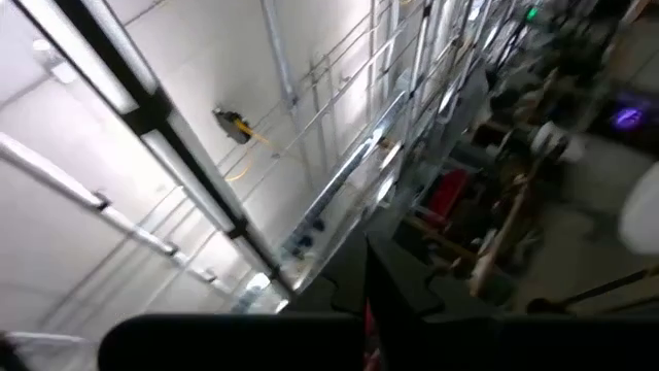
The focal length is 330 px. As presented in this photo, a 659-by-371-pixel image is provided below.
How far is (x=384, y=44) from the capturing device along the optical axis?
13.654ft

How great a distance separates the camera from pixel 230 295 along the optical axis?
4111 mm

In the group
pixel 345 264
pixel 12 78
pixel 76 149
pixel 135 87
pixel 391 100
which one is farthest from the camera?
pixel 391 100

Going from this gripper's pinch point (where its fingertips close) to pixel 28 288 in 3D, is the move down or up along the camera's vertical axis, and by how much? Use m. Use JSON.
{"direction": "down", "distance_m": 0.651}

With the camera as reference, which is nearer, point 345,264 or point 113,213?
point 345,264

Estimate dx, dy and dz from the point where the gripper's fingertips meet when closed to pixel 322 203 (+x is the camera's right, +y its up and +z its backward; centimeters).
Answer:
(-12.2, -20.3, -456.6)

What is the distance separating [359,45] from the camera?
388.8 centimetres

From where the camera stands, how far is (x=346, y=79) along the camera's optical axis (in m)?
4.016

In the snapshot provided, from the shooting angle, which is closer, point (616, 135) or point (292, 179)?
point (616, 135)

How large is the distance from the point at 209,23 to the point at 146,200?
4.716 ft

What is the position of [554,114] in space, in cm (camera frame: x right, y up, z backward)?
(272.5, 88.7, -402.0)

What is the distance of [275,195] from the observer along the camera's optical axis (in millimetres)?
4027

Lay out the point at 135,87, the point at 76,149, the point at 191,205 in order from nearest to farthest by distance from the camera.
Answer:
1. the point at 135,87
2. the point at 76,149
3. the point at 191,205

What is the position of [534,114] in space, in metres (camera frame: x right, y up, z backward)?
(2.546, 0.908, -4.121)

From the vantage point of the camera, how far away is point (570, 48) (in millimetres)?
4096

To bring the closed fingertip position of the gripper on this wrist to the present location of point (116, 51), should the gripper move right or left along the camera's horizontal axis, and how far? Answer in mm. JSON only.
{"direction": "left", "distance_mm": 784}

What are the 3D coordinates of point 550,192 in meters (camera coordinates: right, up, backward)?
(2.145, -0.043, -3.227)

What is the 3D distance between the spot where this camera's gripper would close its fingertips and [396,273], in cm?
3.6

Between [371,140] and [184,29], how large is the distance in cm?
315.8

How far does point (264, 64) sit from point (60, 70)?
1515mm

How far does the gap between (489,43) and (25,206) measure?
5679 millimetres

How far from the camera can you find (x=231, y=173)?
10.633 feet

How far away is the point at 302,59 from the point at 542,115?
9.947ft

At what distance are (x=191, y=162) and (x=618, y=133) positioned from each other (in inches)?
106.01

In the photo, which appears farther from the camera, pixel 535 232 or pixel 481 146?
pixel 481 146

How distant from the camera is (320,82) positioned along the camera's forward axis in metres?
3.657

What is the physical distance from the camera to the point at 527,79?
14.765 ft
